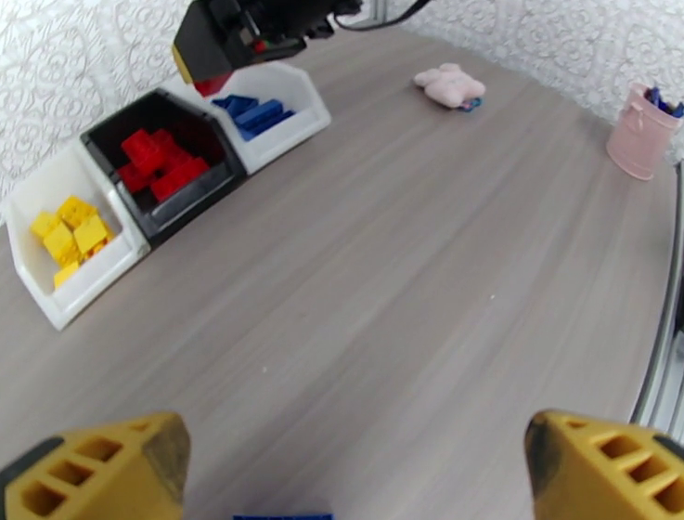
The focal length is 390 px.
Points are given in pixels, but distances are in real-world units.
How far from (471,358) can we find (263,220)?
0.23 m

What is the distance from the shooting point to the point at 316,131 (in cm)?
41.2

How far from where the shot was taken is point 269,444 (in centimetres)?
24.5

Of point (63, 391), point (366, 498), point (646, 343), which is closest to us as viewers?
point (366, 498)

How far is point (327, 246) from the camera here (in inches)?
13.73

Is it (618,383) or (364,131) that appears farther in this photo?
(364,131)

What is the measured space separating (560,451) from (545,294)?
27.5 centimetres

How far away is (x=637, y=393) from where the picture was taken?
0.814ft

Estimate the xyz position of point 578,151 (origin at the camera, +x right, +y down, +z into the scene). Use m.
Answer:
(0.327, -0.148, 0.443)

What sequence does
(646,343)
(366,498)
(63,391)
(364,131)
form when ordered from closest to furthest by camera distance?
(366,498) < (63,391) < (646,343) < (364,131)

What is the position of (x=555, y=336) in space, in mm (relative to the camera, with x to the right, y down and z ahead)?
(182, 66, 288)

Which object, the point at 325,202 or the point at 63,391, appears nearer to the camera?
the point at 63,391

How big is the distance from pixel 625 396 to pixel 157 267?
445 millimetres

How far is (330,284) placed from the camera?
0.33 metres

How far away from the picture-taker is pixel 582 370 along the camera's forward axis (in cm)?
26.8

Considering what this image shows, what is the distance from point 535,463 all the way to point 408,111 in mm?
472

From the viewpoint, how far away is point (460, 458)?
0.24 metres

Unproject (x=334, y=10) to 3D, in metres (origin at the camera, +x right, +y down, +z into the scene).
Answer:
(-0.005, -0.148, 0.194)

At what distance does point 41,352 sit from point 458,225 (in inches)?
17.08

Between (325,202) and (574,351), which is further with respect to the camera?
(325,202)

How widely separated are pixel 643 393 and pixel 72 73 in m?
0.77

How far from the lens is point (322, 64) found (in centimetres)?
57.3

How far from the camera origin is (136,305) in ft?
1.02
